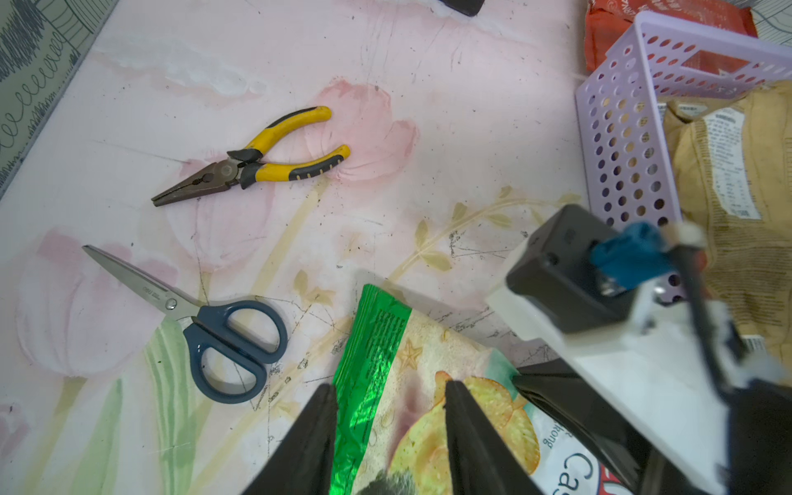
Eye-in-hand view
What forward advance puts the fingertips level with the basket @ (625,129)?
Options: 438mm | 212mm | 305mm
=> 212mm
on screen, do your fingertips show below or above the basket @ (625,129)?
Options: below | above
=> below
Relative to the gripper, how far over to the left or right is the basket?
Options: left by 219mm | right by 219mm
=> right by 219mm
